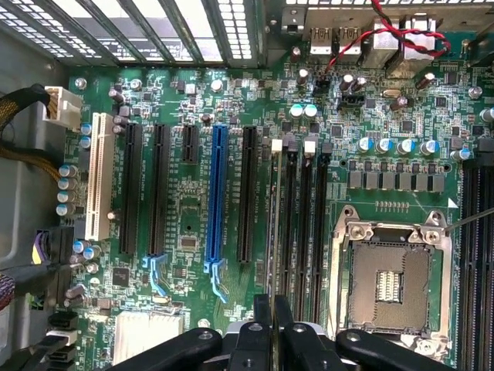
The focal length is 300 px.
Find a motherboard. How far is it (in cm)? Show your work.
Position in the image: (224, 187)
Edges: (71, 205), (461, 200)
Apparent size = sqrt((461 - 71)**2 + (205 - 200)**2) = 390 px
True size ~ 26.7 cm
Distance = focal length * true size / apparent size = 300 * 26.7 / 390 = 20.5 cm
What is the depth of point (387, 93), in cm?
20.0
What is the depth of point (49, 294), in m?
0.20
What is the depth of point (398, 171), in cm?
20.0
